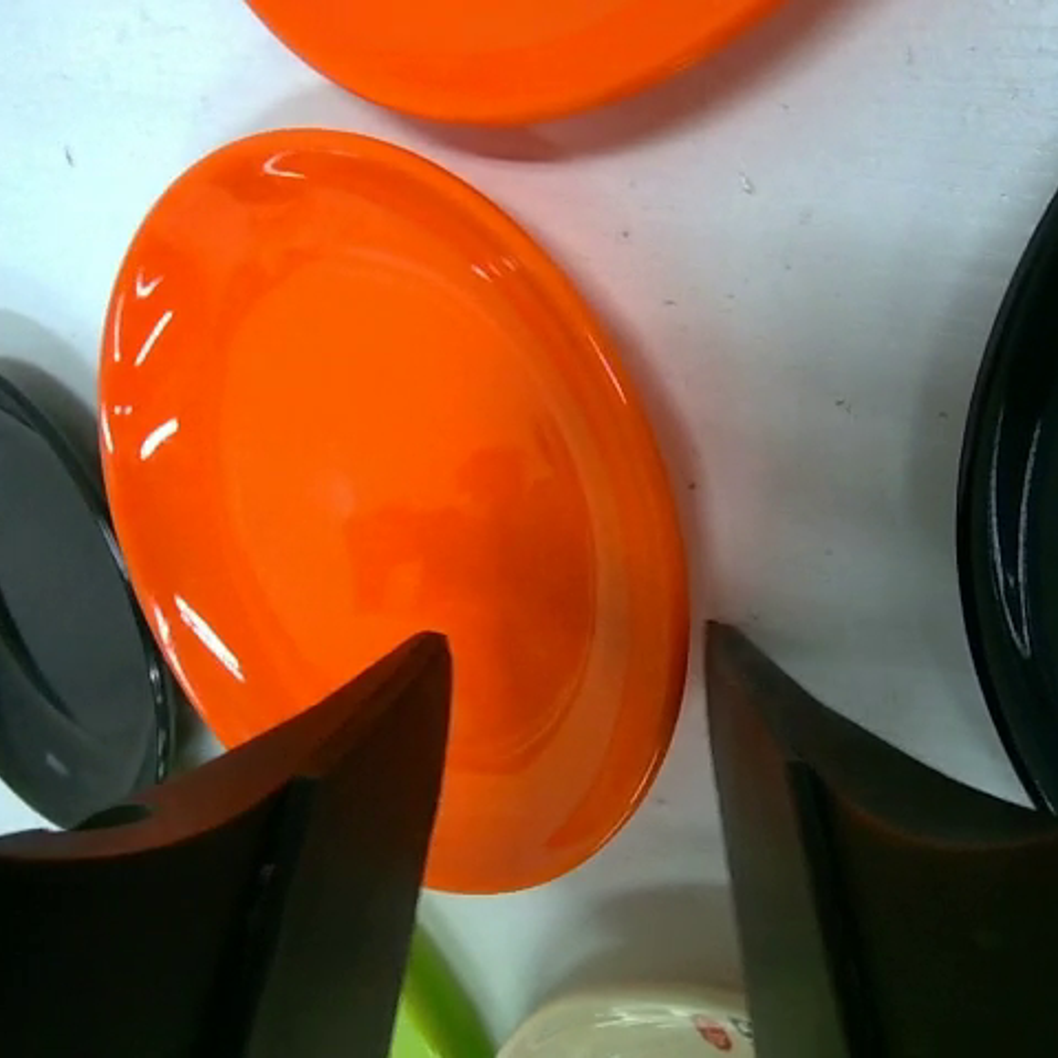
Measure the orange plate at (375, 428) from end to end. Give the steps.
Physical size ≈ 14.9 cm
Endpoints: (215, 152), (572, 866)
Size in the image = √((572 − 215)² + (866 − 152)²) = 798 px
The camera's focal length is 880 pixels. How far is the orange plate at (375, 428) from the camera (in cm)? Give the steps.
Distance = focal length × physical size ÷ size in the image = 880 × 14.9 ÷ 798 = 16.4 cm
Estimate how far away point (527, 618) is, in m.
0.169
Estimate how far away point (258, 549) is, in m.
0.203
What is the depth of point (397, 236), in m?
0.154
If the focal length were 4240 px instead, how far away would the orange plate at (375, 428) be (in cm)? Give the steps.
Distance = focal length × physical size ÷ size in the image = 4240 × 14.9 ÷ 798 = 79.2 cm
